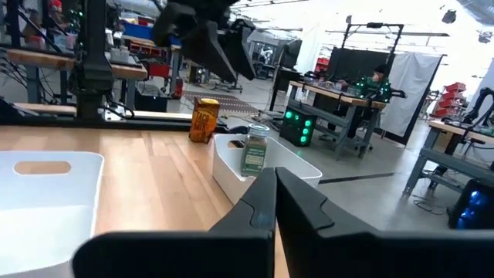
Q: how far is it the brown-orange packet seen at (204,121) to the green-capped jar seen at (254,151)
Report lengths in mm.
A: Estimated: 211 mm.
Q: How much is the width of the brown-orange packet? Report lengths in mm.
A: Around 64 mm across.
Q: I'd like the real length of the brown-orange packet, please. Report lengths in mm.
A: About 120 mm, I think.
